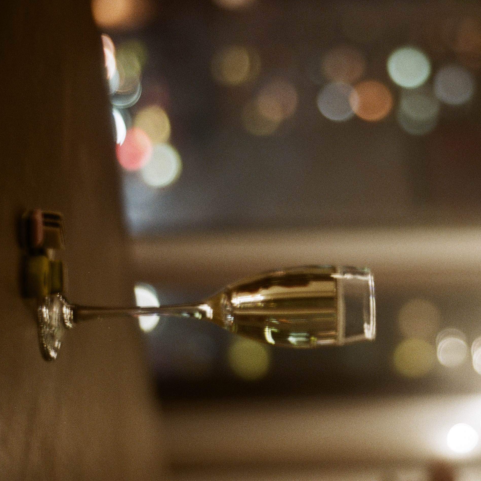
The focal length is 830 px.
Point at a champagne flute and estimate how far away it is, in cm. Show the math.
Pixel: (253, 310)
Edge pixels: (40, 321), (373, 303)
Apparent size = sqrt((373 - 40)^2 + (321 - 303)^2) = 333 px
True size ≈ 21.8 cm
Depth = focal length * true size / apparent size = 830 * 21.8 / 333 = 54.3 cm
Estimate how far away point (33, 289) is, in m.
0.508
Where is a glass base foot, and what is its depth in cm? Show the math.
Pixel: (53, 324)
Edge pixels: (48, 360), (56, 294)
Apparent size = sqrt((56 - 48)^2 + (360 - 294)^2) = 66 px
True size ≈ 4.3 cm
Depth = focal length * true size / apparent size = 830 * 4.3 / 66 = 54.1 cm
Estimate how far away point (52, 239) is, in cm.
52.6
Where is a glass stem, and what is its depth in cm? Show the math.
Pixel: (142, 311)
Edge pixels: (73, 312), (210, 309)
Apparent size = sqrt((210 - 73)^2 + (312 - 309)^2) = 137 px
True size ≈ 9.3 cm
Depth = focal length * true size / apparent size = 830 * 9.3 / 137 = 56.3 cm
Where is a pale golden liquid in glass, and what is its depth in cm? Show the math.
Pixel: (281, 309)
Edge pixels: (213, 309), (338, 307)
Apparent size = sqrt((338 - 213)^2 + (309 - 307)^2) = 125 px
True size ≈ 8.1 cm
Depth = focal length * true size / apparent size = 830 * 8.1 / 125 = 53.8 cm
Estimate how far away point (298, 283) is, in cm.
53.5
